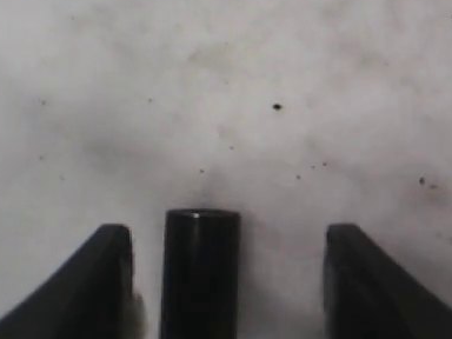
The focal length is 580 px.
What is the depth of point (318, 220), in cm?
14.1
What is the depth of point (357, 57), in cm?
14.4
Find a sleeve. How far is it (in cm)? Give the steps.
Location: (201, 290)
Opposite edges: (161, 287), (236, 291)
Size in the image = sqrt((236 - 161)**2 + (291 - 287)**2) = 75 px
Physical size ~ 1.7 cm
Distance from the camera = focal length * physical size / size in the image = 580 * 1.7 / 75 = 13.1 cm
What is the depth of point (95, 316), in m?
0.09
